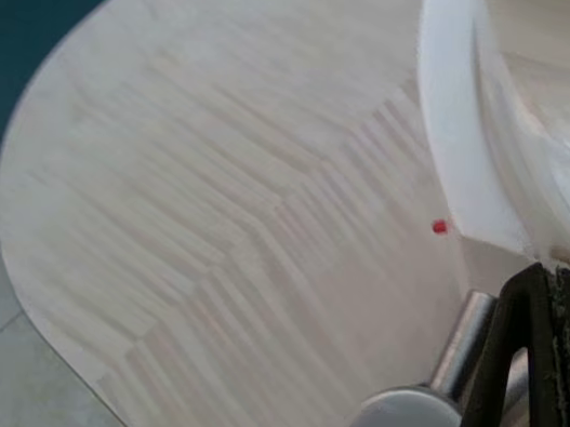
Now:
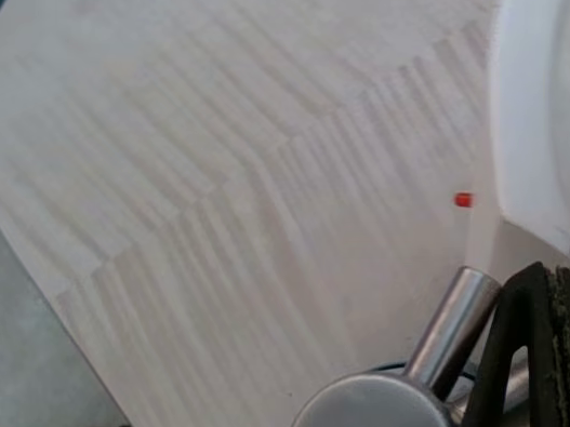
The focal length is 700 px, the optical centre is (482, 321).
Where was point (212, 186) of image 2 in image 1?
[220, 254]
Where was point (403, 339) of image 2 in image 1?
[420, 364]
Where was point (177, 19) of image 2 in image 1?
[165, 109]
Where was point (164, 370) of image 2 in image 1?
out of view
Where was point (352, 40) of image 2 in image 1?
[325, 96]
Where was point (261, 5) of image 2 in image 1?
[237, 81]
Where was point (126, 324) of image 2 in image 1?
[163, 395]
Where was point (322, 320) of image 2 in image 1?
[341, 359]
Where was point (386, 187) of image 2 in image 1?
[379, 225]
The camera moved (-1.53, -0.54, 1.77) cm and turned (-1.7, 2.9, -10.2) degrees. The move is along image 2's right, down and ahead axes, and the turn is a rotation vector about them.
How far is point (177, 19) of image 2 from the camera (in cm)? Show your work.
In image 1: (165, 109)
Lens distortion: small
Without the rotation = (165, 109) rotated by (1.7, -2.9, 10.2) degrees = (164, 23)
Shift in x = 164 - 177 = -13 px
Pixels from centre = 164 - 482 = -318 px
Depth = (focal length * move right - pixels from centre * move ahead) / shift = (700 * (-1.53) - (-318) * 1.77) / (-13) = (-1071 - (-562.86)) / (-13) = -508.14 / (-13) = 39.1 cm
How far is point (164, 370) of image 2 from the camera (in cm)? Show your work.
In image 1: out of view, so can't triangulate
Estimated depth ~ 35.5 cm
